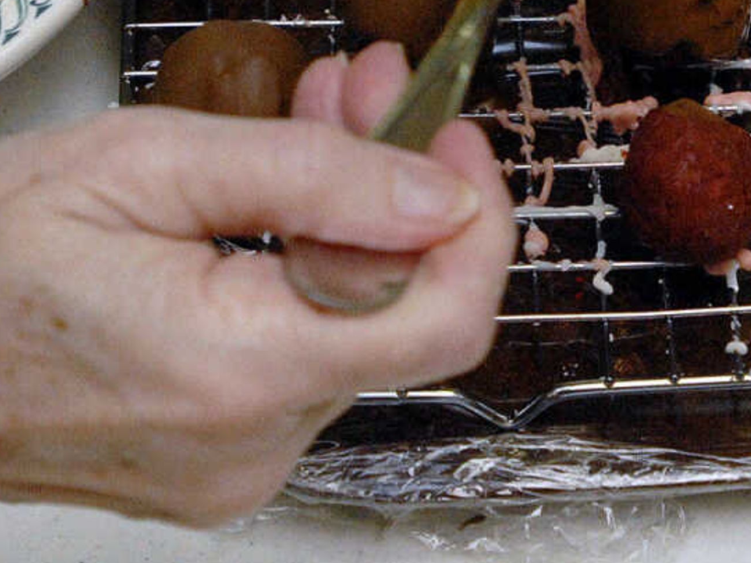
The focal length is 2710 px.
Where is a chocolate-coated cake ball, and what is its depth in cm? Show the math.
Location: (692, 184)
Edge pixels: (672, 102), (712, 264)
Size in the image = sqrt((712 - 672)^2 + (264 - 102)^2) = 167 px
Physical size ≈ 3.1 cm
Distance = focal length * physical size / size in the image = 2710 * 3.1 / 167 = 50.3 cm
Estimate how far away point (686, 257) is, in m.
0.501
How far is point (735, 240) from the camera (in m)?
0.498
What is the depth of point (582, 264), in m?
0.504
